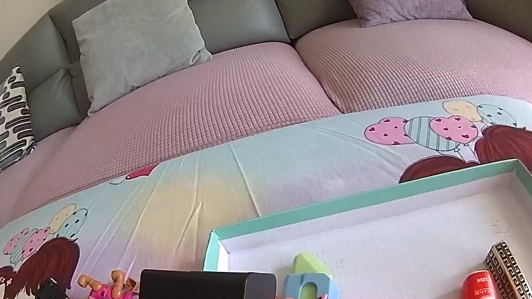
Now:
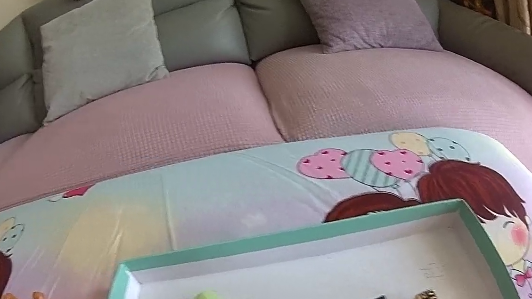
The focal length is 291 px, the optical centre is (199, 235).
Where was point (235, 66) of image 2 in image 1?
[276, 45]
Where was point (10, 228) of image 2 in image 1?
[71, 214]
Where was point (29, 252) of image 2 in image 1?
[98, 234]
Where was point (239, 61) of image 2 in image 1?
[278, 40]
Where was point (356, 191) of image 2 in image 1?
[422, 155]
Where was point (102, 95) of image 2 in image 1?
[146, 81]
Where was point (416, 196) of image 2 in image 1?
[476, 158]
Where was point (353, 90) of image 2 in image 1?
[399, 61]
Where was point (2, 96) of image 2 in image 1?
[39, 93]
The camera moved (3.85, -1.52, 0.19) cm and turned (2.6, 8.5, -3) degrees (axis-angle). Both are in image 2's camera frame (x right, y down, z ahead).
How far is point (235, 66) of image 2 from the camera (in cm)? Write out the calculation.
In image 1: (276, 45)
Lens distortion: too large to triangulate
Depth by eye ≈ 71.4 cm
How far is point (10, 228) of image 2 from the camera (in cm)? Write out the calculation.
In image 1: (71, 214)
Lens distortion: too large to triangulate
Depth by eye ≈ 38.3 cm
